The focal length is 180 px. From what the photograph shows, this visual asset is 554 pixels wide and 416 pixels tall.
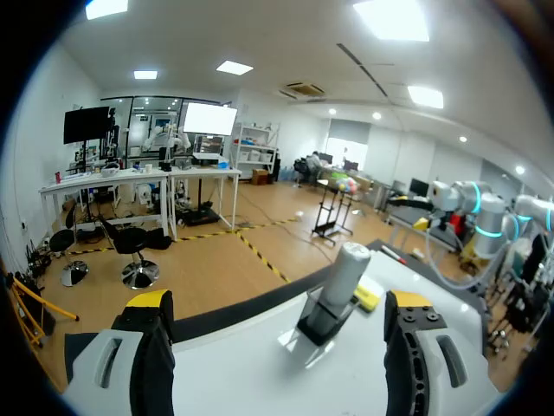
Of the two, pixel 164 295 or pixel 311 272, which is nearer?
pixel 164 295

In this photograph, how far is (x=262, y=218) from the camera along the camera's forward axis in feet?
8.99

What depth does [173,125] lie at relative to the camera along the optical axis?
2.11 m

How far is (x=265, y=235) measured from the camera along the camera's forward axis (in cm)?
228.9

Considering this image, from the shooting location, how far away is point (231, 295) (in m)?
1.29

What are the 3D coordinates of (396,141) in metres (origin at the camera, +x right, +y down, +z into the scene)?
(3.074, -1.954, 3.944)

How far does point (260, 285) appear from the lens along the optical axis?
145.5 centimetres

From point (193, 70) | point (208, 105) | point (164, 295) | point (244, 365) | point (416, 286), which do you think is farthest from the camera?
point (193, 70)

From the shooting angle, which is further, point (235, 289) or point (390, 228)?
point (390, 228)

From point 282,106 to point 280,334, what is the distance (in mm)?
5482

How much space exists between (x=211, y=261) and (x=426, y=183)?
4.59 meters

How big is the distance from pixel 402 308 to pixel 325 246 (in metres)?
2.30

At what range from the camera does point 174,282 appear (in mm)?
1231

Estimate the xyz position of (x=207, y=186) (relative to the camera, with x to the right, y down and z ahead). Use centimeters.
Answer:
(-163.5, -61.4, 379.7)

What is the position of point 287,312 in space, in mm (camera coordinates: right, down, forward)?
(14, 206, 348)

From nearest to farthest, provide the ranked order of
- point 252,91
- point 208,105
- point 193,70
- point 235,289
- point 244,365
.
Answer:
point 244,365 → point 235,289 → point 208,105 → point 193,70 → point 252,91

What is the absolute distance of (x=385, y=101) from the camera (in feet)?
9.46

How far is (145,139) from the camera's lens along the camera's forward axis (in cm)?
389.2

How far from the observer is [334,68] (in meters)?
2.21

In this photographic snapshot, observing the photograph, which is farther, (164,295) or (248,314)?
(248,314)

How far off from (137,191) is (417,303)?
3.72m

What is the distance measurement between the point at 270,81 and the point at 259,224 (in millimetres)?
3256

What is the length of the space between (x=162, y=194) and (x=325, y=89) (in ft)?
12.39
